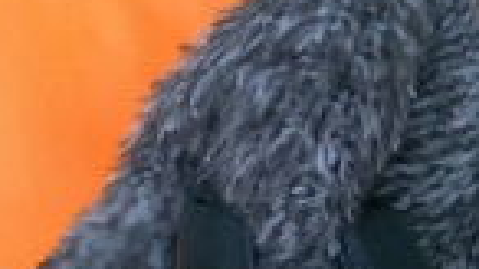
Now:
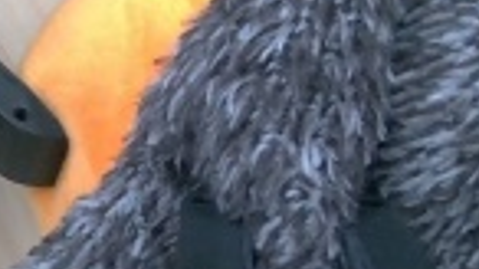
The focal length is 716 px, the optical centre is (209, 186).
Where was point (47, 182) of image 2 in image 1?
moved
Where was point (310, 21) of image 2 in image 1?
moved
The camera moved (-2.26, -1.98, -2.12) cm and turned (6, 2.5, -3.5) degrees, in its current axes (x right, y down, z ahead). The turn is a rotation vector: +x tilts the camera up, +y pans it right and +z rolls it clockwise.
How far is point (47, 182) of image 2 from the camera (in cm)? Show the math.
In image 1: it moved, so can't triangulate
Depth: about 15.6 cm
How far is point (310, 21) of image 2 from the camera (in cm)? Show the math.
In image 1: it moved, so can't triangulate
Depth: about 9.2 cm
